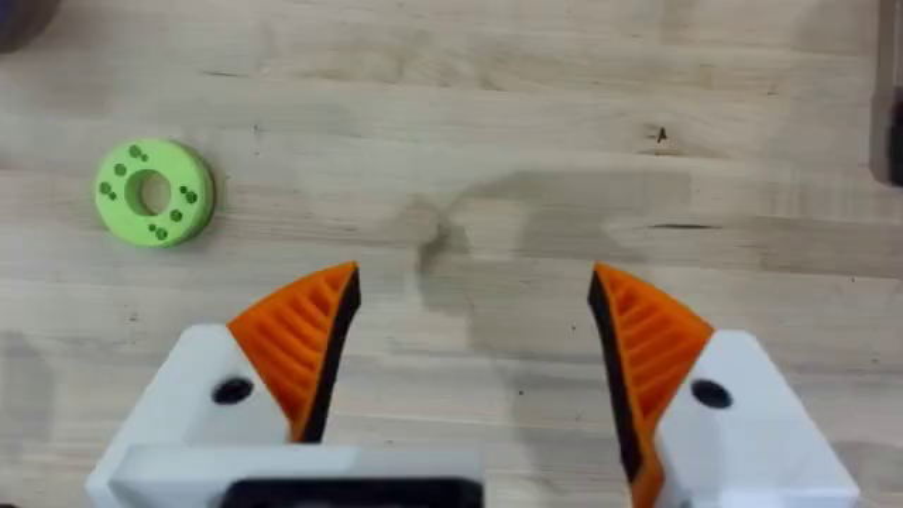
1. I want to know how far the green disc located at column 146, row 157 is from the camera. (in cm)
42.0
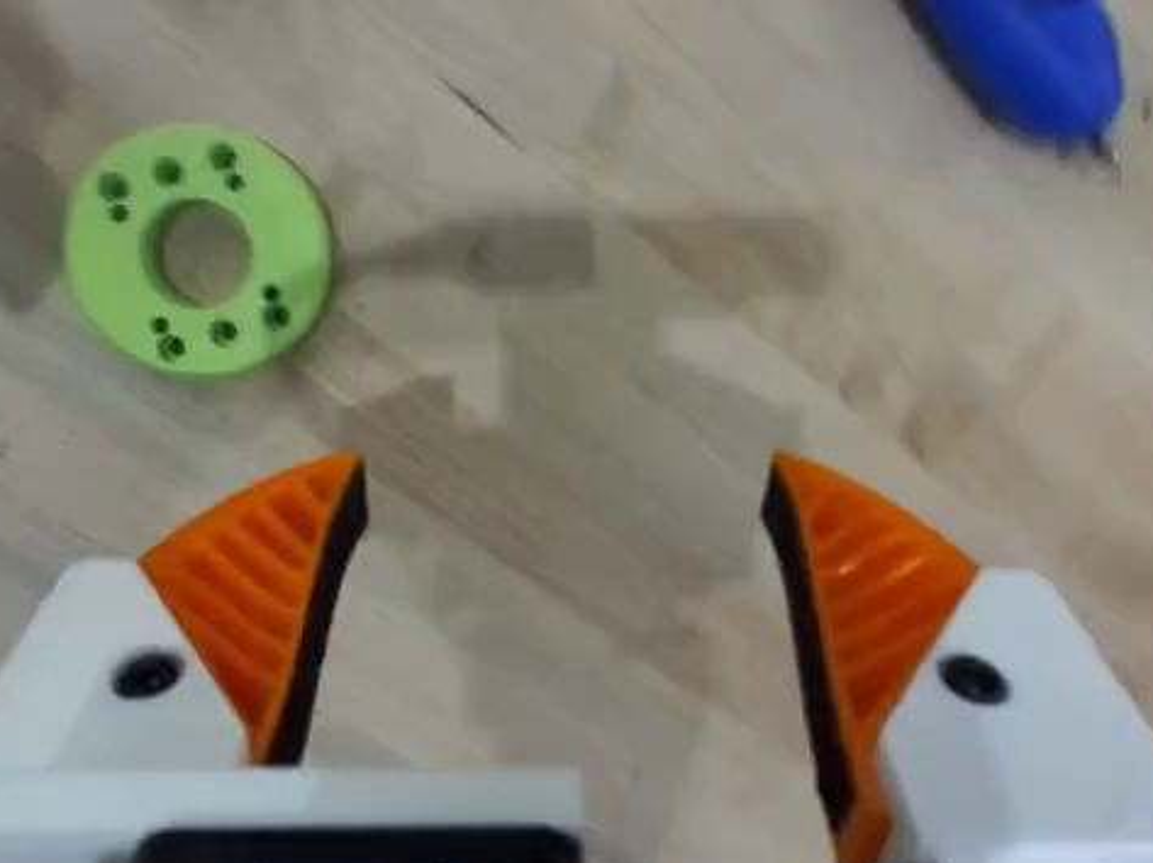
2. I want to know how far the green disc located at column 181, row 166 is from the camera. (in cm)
30.7
